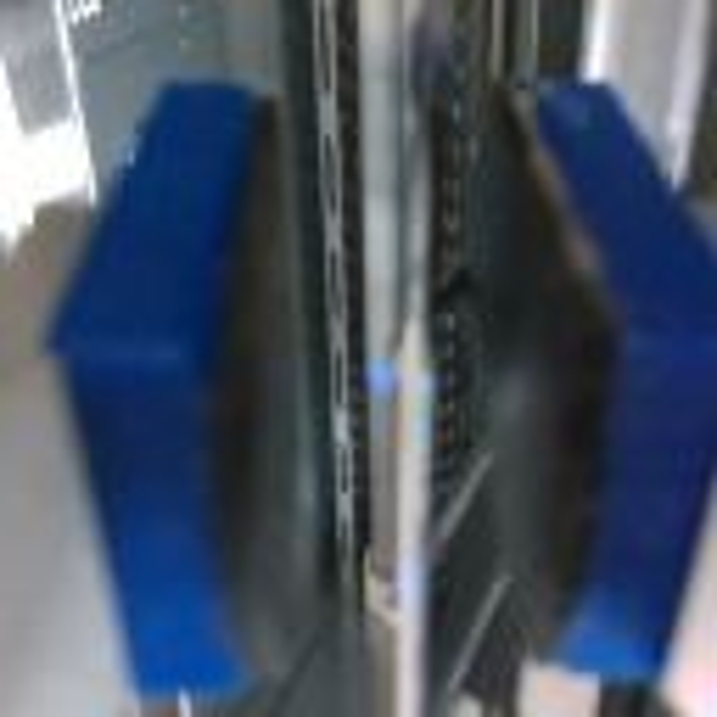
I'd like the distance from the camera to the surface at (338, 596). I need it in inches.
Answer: 9.2 in, roughly.
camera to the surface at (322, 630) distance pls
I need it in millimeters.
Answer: 226 mm, roughly.
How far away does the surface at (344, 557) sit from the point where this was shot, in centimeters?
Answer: Maybe 22.8 cm.
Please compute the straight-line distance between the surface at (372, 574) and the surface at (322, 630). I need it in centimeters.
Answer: Somewhere around 2.1 cm.
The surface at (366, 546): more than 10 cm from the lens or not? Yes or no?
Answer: Yes.
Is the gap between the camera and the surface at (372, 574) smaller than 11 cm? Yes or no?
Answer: No.
